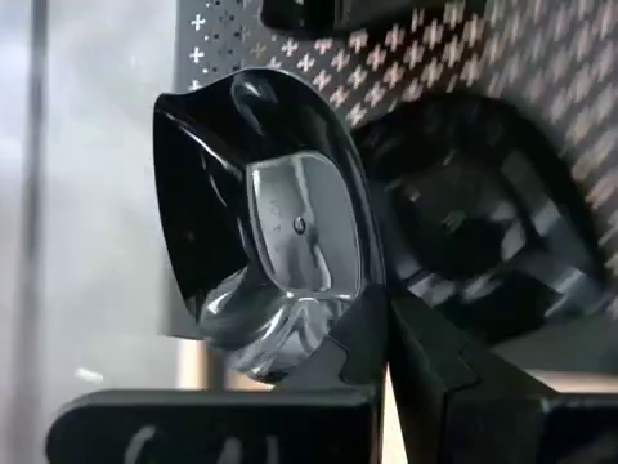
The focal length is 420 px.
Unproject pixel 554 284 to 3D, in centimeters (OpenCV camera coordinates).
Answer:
(16.2, 3.4, 25.8)

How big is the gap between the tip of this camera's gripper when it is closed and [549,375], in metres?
0.215

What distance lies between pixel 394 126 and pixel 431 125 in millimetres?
26

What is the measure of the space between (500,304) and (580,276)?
0.179 ft

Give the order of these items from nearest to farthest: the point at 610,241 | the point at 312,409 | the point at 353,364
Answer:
the point at 312,409
the point at 353,364
the point at 610,241

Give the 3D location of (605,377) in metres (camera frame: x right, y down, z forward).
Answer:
(0.190, 0.093, 0.246)

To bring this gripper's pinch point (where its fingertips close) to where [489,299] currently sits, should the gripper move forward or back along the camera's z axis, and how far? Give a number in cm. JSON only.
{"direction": "forward", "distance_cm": 16.0}

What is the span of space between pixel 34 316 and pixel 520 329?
36.42 inches

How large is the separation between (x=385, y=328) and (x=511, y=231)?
224 mm

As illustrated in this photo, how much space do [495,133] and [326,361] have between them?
0.844 feet

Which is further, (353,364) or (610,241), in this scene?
(610,241)

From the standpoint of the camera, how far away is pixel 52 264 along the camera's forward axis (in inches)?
33.23

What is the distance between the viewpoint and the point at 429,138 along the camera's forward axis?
0.287 meters

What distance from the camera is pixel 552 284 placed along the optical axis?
25.9 cm

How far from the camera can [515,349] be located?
26.4 cm

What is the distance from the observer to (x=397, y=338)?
0.086 m

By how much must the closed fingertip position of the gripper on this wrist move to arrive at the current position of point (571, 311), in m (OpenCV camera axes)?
(0.150, 0.032, 0.147)

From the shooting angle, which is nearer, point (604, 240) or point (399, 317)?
point (399, 317)

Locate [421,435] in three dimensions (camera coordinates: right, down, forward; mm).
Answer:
(20, 36, 71)

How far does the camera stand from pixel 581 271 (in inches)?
10.01

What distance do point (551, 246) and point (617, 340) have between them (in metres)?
0.072

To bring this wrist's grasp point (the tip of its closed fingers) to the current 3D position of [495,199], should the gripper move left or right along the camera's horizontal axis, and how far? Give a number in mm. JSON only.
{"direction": "right", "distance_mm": 104}

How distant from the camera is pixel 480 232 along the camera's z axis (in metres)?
0.271

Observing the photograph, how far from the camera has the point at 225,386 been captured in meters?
0.340

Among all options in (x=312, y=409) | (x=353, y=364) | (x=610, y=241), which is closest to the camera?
(x=312, y=409)

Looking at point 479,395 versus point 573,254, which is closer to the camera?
point 479,395

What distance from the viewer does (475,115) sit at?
0.912ft
